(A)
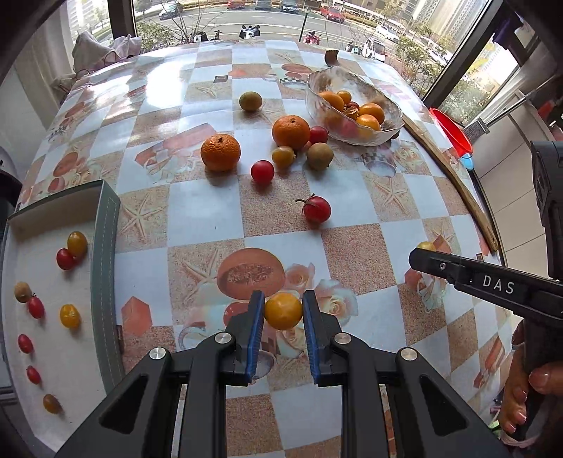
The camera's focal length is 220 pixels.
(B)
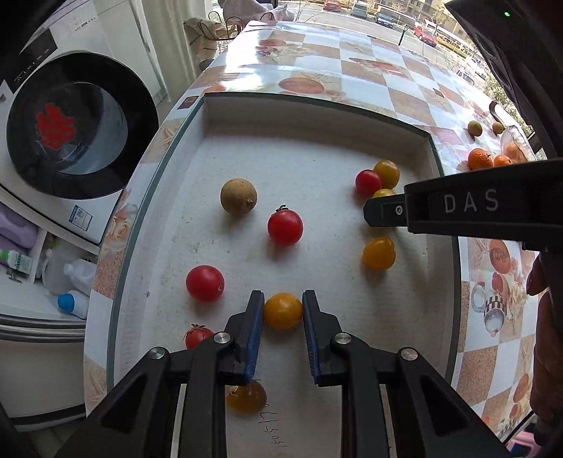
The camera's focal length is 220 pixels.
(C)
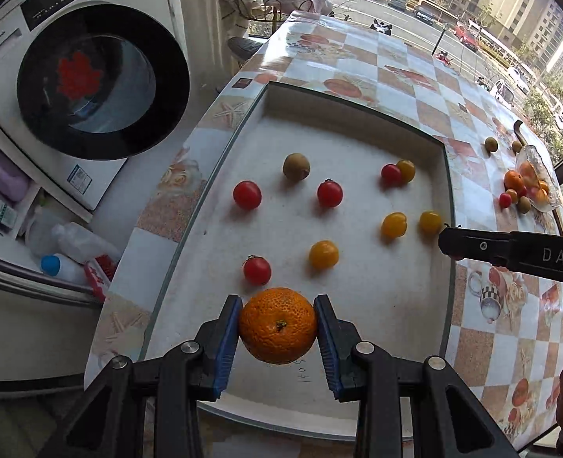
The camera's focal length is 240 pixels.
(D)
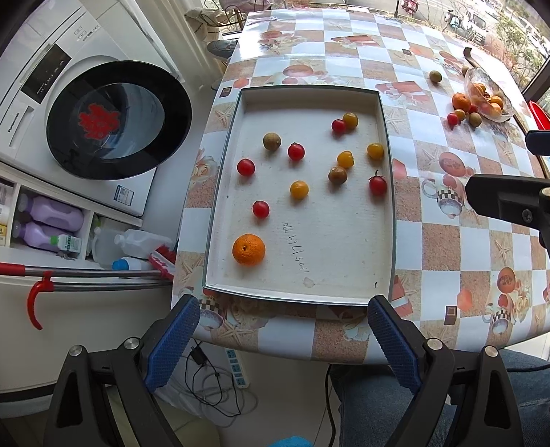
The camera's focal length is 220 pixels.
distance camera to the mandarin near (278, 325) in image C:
94 mm
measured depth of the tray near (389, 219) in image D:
234 mm
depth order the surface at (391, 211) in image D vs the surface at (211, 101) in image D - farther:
the surface at (211, 101) in image D
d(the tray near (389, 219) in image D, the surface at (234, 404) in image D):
949 mm
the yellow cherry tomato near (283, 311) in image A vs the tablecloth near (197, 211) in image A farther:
the tablecloth
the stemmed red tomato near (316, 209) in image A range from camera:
174 mm
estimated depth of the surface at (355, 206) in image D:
261 mm
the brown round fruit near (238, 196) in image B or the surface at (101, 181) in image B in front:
the brown round fruit near (238, 196) in image B
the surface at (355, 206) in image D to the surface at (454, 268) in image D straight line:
165 mm
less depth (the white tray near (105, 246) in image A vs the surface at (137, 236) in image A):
the white tray near (105, 246) in image A
